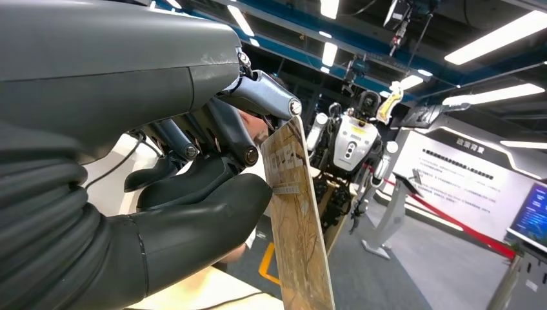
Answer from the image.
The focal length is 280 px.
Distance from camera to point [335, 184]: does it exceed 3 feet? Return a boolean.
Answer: true
